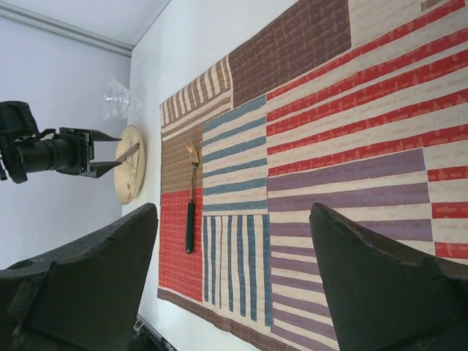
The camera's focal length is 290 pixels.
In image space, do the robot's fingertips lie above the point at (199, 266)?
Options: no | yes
yes
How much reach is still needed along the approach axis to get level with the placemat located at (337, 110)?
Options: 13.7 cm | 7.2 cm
13.7 cm
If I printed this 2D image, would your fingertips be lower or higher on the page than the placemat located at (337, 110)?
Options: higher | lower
lower
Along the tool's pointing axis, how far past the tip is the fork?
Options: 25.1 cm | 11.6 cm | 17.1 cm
25.1 cm
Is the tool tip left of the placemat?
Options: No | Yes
Yes
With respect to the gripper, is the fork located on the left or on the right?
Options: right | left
left
